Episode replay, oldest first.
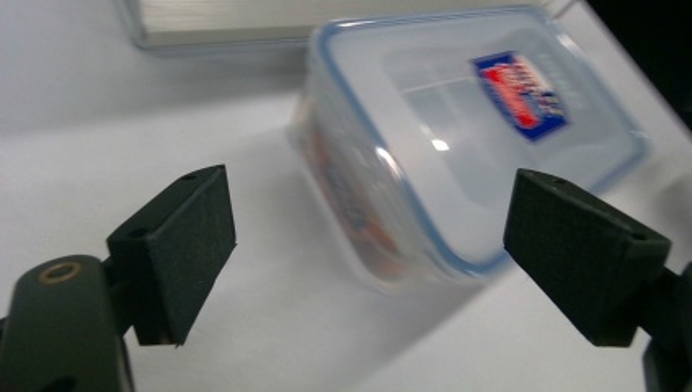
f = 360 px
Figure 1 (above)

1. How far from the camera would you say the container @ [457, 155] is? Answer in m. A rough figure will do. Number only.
0.14
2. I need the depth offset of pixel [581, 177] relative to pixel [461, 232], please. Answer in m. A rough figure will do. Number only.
0.04
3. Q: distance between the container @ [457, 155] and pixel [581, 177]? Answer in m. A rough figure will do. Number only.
0.07
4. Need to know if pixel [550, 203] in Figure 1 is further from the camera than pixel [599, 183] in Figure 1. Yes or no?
No.
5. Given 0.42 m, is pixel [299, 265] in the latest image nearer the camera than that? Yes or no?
Yes.
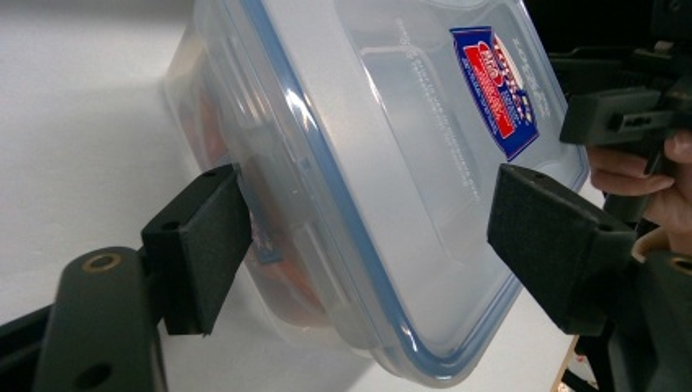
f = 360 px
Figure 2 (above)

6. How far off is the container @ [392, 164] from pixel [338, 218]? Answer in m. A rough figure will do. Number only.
0.02
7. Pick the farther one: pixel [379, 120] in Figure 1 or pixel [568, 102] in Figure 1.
pixel [568, 102] in Figure 1
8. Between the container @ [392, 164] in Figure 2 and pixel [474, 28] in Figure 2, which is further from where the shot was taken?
pixel [474, 28] in Figure 2
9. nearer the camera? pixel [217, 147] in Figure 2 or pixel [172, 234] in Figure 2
pixel [172, 234] in Figure 2
